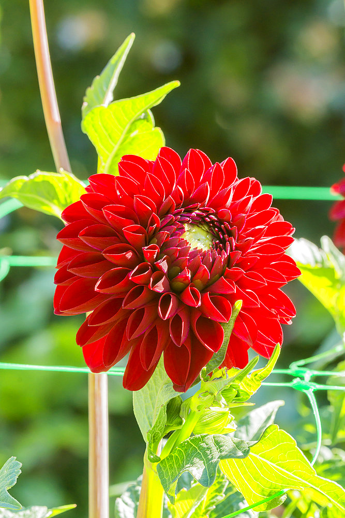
Of the dahlia bloom at [174, 267] and the green leaf at [126, 128], which has the smaller depth?
Answer: The dahlia bloom.
Taking depth into account, what's the distance between the point at [194, 210] and the dark green leaf at [198, 460]?
Answer: 4.2 inches.
Check: the dark green leaf at [198, 460] nearer than 7.4 inches to camera? (Y/N)
Answer: N.
